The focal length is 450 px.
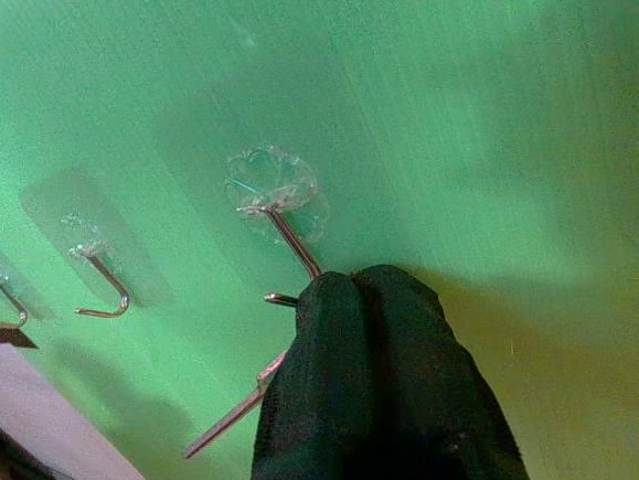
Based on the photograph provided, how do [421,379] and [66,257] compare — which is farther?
[66,257]

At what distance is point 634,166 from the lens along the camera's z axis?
0.07m

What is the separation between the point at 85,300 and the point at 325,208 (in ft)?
0.46

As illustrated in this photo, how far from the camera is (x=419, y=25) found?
6.8 cm

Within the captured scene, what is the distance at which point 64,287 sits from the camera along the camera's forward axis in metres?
0.19

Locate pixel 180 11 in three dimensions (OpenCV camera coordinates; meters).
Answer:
(-0.026, -0.043, 0.085)

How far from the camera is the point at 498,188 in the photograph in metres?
0.08

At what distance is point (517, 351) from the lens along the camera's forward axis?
98 mm

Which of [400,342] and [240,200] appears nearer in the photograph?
[400,342]

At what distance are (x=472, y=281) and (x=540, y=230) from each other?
0.02m

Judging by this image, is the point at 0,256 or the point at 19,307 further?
the point at 19,307

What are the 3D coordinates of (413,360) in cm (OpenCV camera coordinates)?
(1.4, 1.8, 6.7)

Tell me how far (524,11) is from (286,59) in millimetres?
40

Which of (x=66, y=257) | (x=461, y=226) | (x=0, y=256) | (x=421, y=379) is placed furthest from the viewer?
(x=0, y=256)

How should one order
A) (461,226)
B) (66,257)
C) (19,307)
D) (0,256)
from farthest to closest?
(19,307)
(0,256)
(66,257)
(461,226)

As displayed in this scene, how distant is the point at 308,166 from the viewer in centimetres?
9.3

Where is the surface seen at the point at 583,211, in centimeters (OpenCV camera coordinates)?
(4.4, -0.5, 7.3)

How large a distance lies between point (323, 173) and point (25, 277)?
0.18 metres

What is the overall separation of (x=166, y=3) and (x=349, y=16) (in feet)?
0.12

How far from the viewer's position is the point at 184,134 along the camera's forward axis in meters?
0.10

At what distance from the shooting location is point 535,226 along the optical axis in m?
0.08

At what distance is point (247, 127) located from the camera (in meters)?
0.09

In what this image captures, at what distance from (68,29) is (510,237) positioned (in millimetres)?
103
